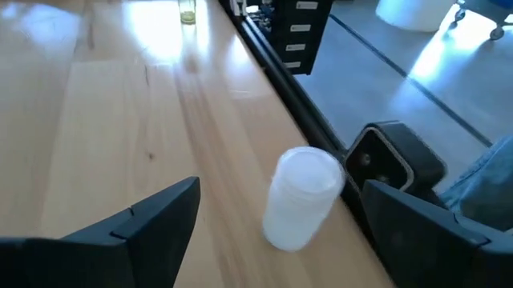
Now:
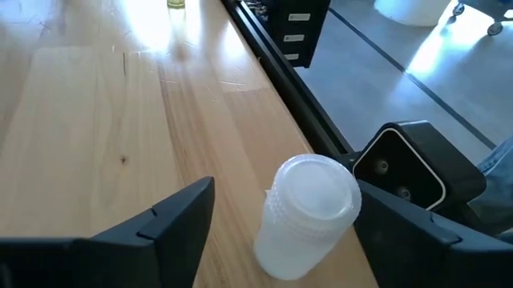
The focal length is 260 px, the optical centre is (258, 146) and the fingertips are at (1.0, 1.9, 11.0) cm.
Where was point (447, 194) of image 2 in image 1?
[415, 179]
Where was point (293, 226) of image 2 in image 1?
[293, 198]
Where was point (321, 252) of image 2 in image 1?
[317, 220]
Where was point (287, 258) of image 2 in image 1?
[289, 229]
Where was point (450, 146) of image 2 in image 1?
[418, 142]
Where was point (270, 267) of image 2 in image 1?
[275, 239]
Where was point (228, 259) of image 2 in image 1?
[239, 236]
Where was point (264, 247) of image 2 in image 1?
[270, 223]
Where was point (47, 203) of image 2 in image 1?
[92, 193]
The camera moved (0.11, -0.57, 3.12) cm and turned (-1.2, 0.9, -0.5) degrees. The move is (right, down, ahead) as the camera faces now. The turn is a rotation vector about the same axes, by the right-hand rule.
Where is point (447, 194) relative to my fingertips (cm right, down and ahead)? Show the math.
Same point in image 1: (415, 179)
Lens distortion: small
Corrected for the turn = (415, 179) rotated by (1.2, -0.9, 0.5) degrees = (409, 175)
Parallax in x = 409 - 447 = -38 px
Pixels from centre = 409 - 258 = 151 px
Depth = (focal length · move right - pixels from centre · move ahead) / parallax = (260 · 0.11 - 151 · 3.12) / (-38) = (28.6 - 471.12) / (-38) = -442.52 / (-38) = 11.6 cm
Right of the camera = (x - centre x) · depth / focal length = (447 - 258) · 11.6 / 260 = 8.4 cm
Down from the camera = (y - centre y) · depth / focal length = (194 - 146) · 11.6 / 260 = 2.1 cm
From the fingertips = (right, down, depth) - fingertips = (8.4, 2.1, 11.6) - (1.0, 1.9, 11.0) = (7.4, 0.2, 0.6) cm
Would the fingertips close on that exact spot? no
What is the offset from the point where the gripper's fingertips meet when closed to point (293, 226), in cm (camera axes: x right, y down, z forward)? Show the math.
Same point in image 1: (293, 198)
Lens distortion: small
Corrected for the turn = (293, 198) rotated by (1.2, -0.9, 0.5) degrees = (288, 193)
Parallax in y = 193 - 226 = -33 px
Pixels from centre = 193 - 146 = 47 px
Depth = (focal length · move down - pixels from centre · move ahead) / parallax = (260 · (-0.57) - 47 · 3.12) / (-33) = (-148.2 - 146.64) / (-33) = -294.84 / (-33) = 8.9 cm
Right of the camera = (x - centre x) · depth / focal length = (293 - 258) · 8.9 / 260 = 1.2 cm
Down from the camera = (y - centre y) · depth / focal length = (226 - 146) · 8.9 / 260 = 2.7 cm
From the fingertips = (right, down, depth) - fingertips = (1.2, 2.7, 8.9) - (1.0, 1.9, 11.0) = (0.2, 0.8, -2.1) cm
Would the fingertips close on that exact spot? yes
